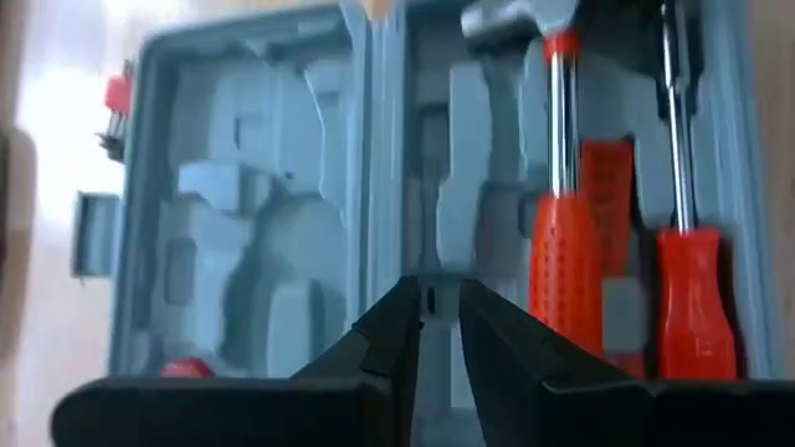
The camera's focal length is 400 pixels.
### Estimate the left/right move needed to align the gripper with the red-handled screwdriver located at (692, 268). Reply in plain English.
Close to 8.4 centimeters right.

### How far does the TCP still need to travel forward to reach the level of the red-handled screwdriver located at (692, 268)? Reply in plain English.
Approx. 2.1 centimeters.

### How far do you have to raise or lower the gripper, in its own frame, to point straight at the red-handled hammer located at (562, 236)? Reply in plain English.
That's 0.7 centimeters up, gripper frame.

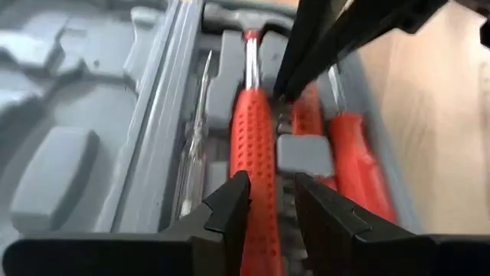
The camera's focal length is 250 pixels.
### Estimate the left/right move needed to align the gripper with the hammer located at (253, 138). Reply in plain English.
Close to 0.7 centimeters left.

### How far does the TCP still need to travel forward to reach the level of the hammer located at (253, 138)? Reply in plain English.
Approx. 2.4 centimeters.

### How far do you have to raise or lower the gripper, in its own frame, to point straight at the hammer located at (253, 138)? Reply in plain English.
That's 1.3 centimeters up, gripper frame.

